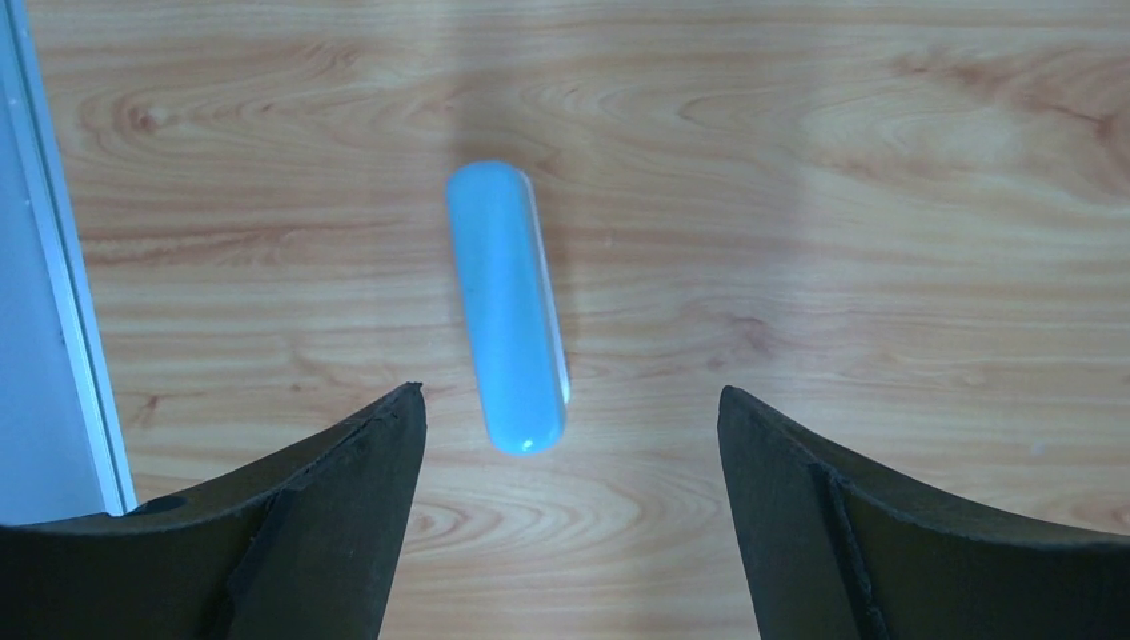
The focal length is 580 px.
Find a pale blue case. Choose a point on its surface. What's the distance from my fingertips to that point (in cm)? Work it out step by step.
Where the fingertips would meet: at (569, 393), depth ≈ 14.9 cm
Pale blue case: at (492, 210), depth ≈ 19.7 cm
Ahead = object depth - fingertip depth = 19.7 - 14.9 = 4.8 cm
Right of the fingertips ≈ -2.7 cm
Down from the fingertips ≈ -5.7 cm
Straight-line distance = sqrt(ahead^2 + right^2 + down^2) = sqrt(4.8^2 + (-2.7)^2 + (-5.7)^2) = 7.9 cm
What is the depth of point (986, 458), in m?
0.264
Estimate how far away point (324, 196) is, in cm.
23.6
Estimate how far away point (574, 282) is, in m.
0.245
